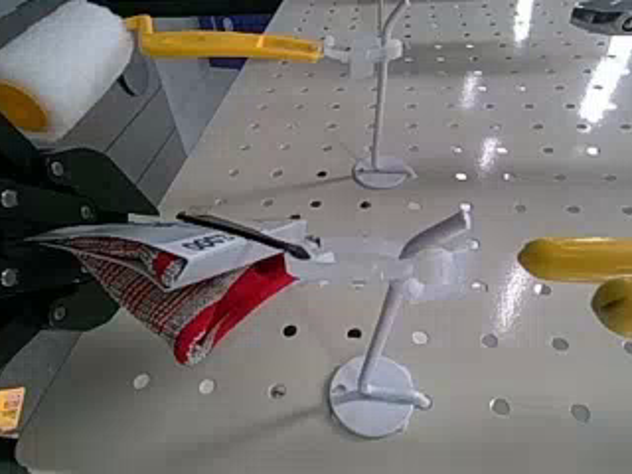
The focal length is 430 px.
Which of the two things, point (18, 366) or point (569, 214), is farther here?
point (18, 366)

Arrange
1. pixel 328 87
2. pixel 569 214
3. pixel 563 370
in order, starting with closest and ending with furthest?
pixel 563 370 → pixel 569 214 → pixel 328 87

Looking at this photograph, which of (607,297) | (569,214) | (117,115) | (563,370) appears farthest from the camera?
(117,115)

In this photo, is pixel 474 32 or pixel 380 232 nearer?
pixel 380 232

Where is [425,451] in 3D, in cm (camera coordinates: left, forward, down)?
(-3.9, 15.1, 7.7)

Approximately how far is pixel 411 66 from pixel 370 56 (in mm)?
186

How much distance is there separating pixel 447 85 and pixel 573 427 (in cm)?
27.3

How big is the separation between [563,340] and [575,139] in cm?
16.4

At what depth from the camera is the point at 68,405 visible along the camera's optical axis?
0.577 feet

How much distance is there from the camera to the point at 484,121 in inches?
11.81

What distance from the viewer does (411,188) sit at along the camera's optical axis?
0.835 ft

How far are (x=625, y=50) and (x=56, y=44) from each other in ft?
1.423

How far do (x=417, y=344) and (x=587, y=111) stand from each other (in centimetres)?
23.5

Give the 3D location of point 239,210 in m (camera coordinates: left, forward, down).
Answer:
(0.044, 0.254, -0.016)

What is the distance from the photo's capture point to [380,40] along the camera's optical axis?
20.8 centimetres

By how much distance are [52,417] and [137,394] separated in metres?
0.033

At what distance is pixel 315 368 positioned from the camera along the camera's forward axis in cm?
17.8

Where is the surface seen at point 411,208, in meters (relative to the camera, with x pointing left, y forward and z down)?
(-0.055, 0.242, -0.016)

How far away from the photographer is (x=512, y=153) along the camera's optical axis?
27.1 centimetres

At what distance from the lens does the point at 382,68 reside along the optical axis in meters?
0.217

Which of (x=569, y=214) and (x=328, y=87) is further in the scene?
(x=328, y=87)

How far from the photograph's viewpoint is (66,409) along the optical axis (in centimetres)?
17.5

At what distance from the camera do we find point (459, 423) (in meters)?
0.156
